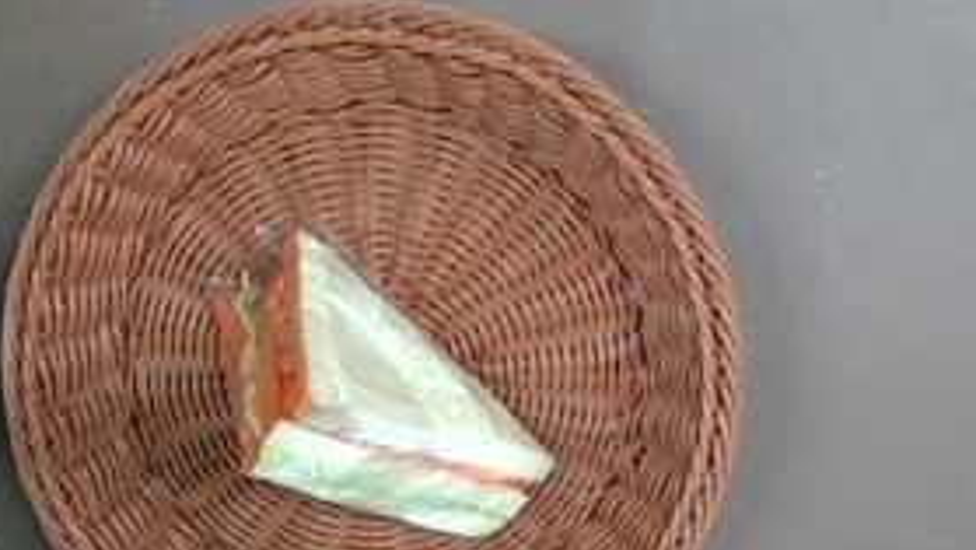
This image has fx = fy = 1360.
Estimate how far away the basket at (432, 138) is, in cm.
53.5
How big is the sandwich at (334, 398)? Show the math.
Physical size: about 13.8 cm
Opposite edges: (227, 290), (469, 533)
Size in the image = sqrt((469 - 227)^2 + (533 - 290)^2) = 343 px
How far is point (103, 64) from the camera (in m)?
0.56
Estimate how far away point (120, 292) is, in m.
0.56
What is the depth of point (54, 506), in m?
0.55
